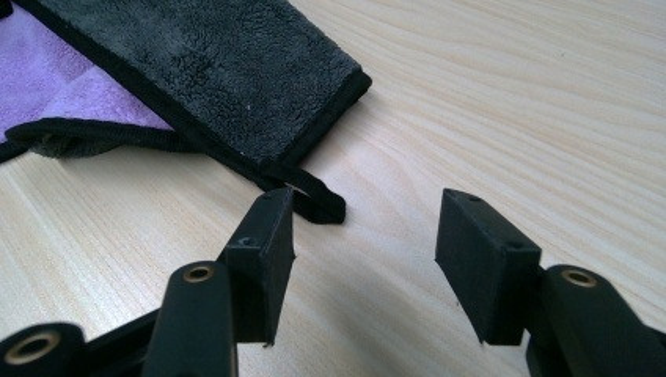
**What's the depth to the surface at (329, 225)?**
Estimated at 14.5 cm.

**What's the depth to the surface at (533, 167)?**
Estimated at 15.6 cm.

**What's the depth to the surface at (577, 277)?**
Estimated at 6.7 cm.

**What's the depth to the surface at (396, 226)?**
Estimated at 14.3 cm.

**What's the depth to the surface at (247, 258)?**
Estimated at 7.0 cm.

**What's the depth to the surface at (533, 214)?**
Estimated at 14.3 cm.

